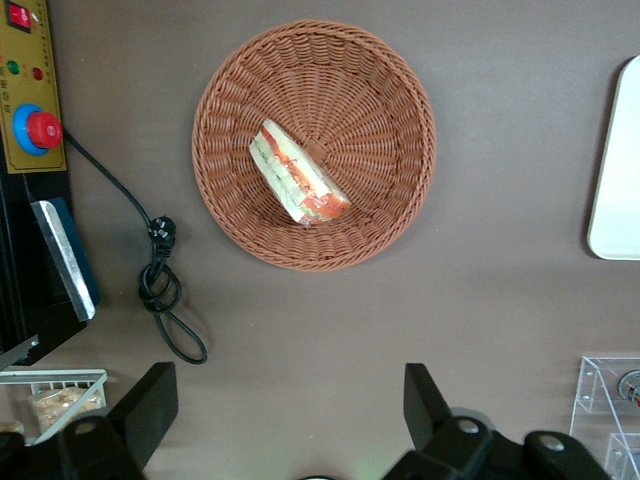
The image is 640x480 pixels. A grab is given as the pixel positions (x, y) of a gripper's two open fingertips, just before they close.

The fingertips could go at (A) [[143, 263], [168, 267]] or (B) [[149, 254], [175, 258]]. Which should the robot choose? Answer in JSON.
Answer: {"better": "B", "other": "slips"}

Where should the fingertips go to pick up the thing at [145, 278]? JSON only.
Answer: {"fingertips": [[133, 271], [187, 273]]}

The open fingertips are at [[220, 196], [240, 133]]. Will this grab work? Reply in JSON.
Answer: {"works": false, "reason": "misses"}

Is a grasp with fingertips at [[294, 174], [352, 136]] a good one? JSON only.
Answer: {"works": false, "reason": "finger_hits_object"}

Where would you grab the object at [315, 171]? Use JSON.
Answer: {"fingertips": [[274, 212], [318, 151]]}

